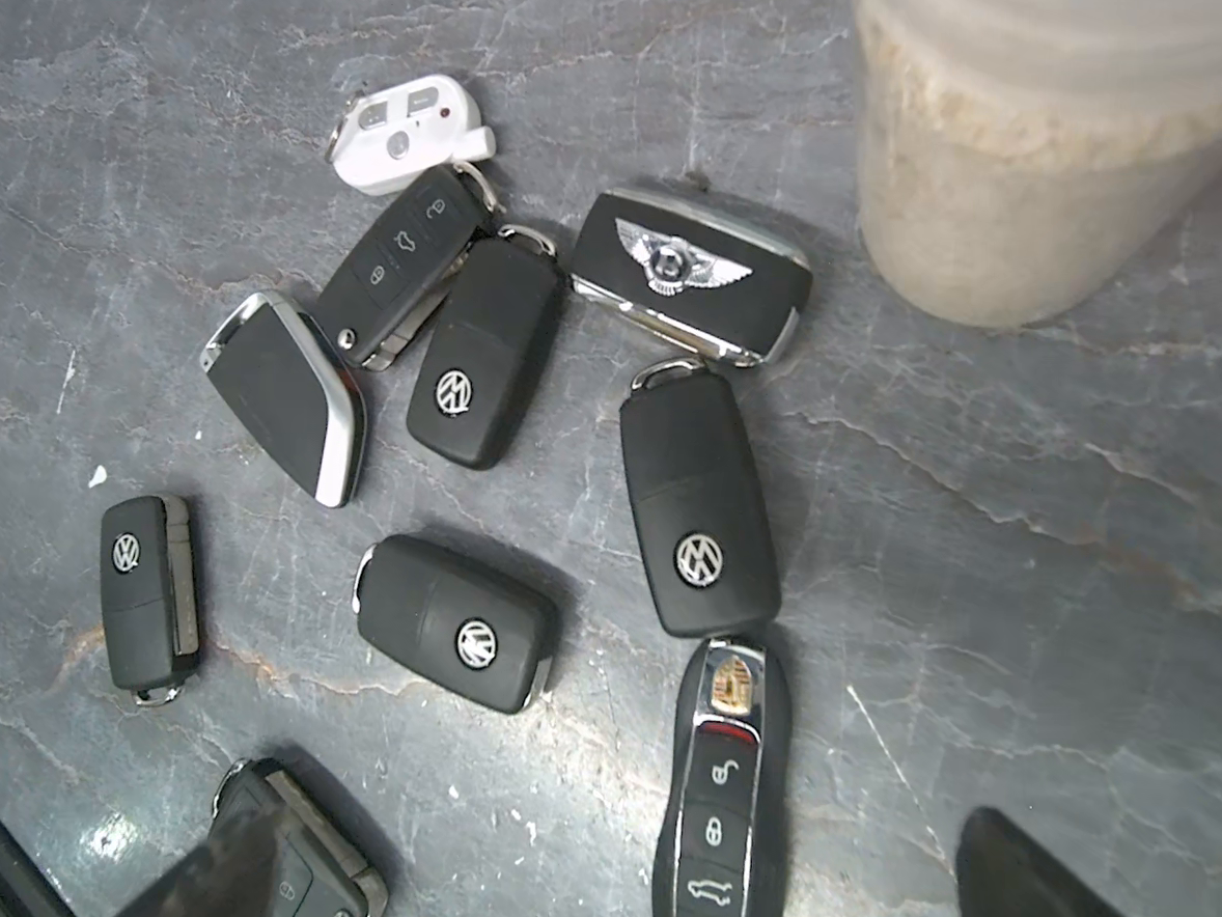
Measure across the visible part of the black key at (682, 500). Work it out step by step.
Real size ≈ 3.4 cm
Opposite edges: (633, 511), (759, 485)
Size in pixels = sqrt((759 - 633)^2 + (511 - 485)^2) = 129 px
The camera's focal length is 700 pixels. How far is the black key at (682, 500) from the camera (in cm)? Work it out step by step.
Depth = focal length * real size / size in pixels = 700 * 3.4 / 129 = 18.4 cm
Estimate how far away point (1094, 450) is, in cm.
16.4
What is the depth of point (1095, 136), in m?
0.08
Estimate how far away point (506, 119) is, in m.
0.23
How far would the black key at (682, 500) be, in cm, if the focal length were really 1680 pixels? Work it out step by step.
Depth = focal length * real size / size in pixels = 1680 * 3.4 / 129 = 44.3 cm
